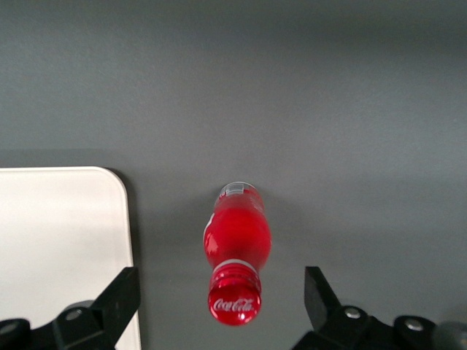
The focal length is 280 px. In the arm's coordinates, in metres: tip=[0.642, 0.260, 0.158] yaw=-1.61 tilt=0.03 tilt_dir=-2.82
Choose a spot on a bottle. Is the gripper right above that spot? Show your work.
Bottle: pixel (237, 249)
Spot straight below the gripper: (219, 271)
Error right in the image ≈ 0.010 m
Error up in the image ≈ 0.000 m
Image right, in the arm's axes = (cos(yaw), sin(yaw)) = (cos(-1.61), sin(-1.61)) = (-0.039, -0.999)
Image up, in the arm's axes = (-sin(yaw), cos(yaw)) = (0.999, -0.039)
Move = error right × image right + error up × image up = 0.010 × (-0.039, -0.999) + 0.000 × (0.999, -0.039) = (0.000, -0.010) m
Goal = tip + move = (0.642, 0.260) + (0.000, -0.010) = (0.642, 0.250) m
Distance to move = √(0.000² + (-0.010)²) = 0.010 m
Lined up (within 0.02 m)? 0.010 < 0.02, so yes
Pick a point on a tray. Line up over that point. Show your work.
Tray: pixel (63, 249)
Spot straight below the gripper: (219, 271)
Error right in the image ≈ -0.188 m
Error up in the image ≈ -0.050 m, ignoring height (the point only appears above the landing spot because of the viewpoint)
Image right, in the arm's axes = (cos(yaw), sin(yaw)) = (cos(-1.61), sin(-1.61)) = (-0.039, -0.999)
Image up, in the arm's axes = (-sin(yaw), cos(yaw)) = (0.999, -0.039)
Move = error right × image right + error up × image up = -0.188 × (-0.039, -0.999) + (-0.050) × (0.999, -0.039) = (-0.043, 0.190) m
Goal = tip + move = (0.642, 0.260) + (-0.043, 0.190) = (0.599, 0.450) m
Distance to move = √((-0.043)² + 0.190²) = 0.195 m
Already lined up (within 0.02 m)? 0.195 ≥ 0.02, so no
